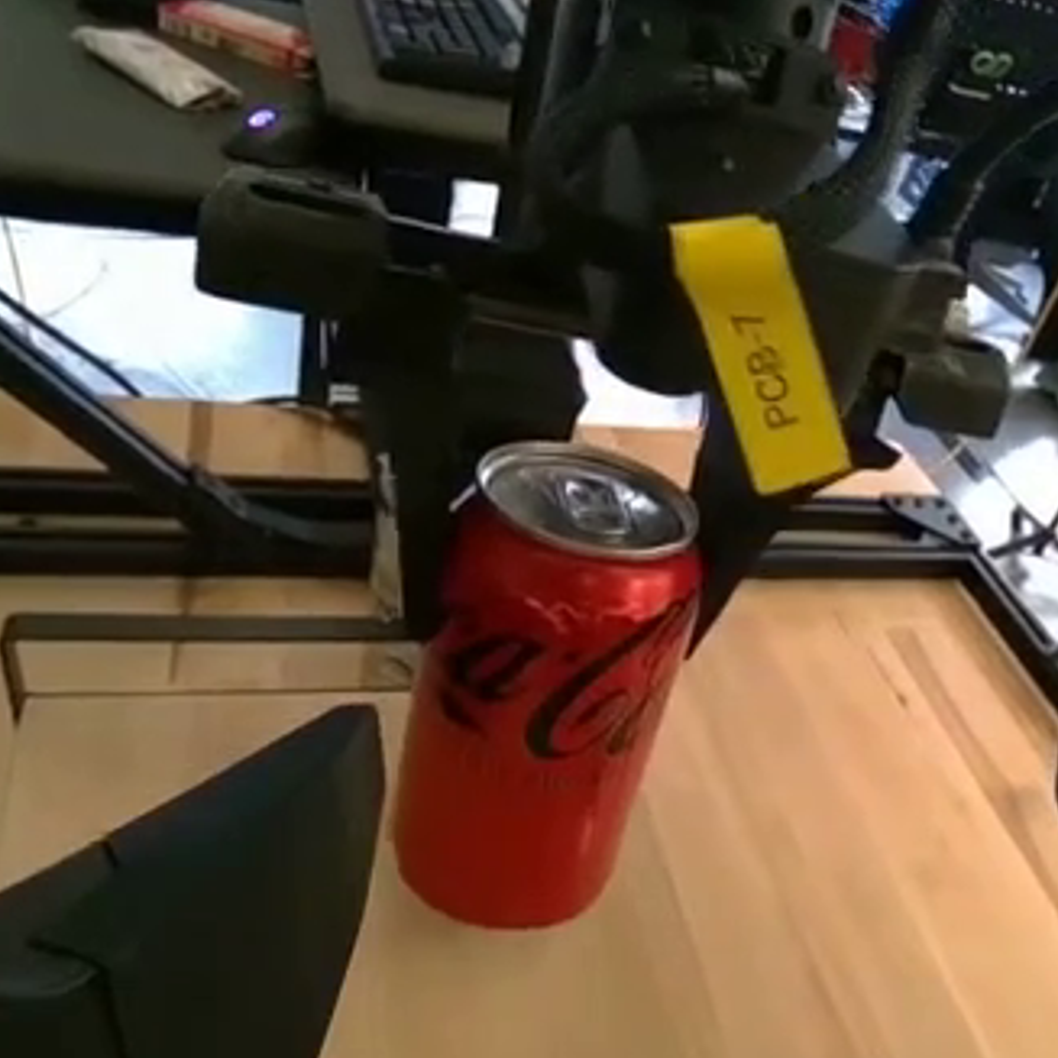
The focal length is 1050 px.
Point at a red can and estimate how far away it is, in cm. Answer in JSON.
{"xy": [554, 651], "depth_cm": 23.6}
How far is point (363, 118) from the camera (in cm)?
86.4
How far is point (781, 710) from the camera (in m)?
0.632
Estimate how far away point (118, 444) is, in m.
0.532
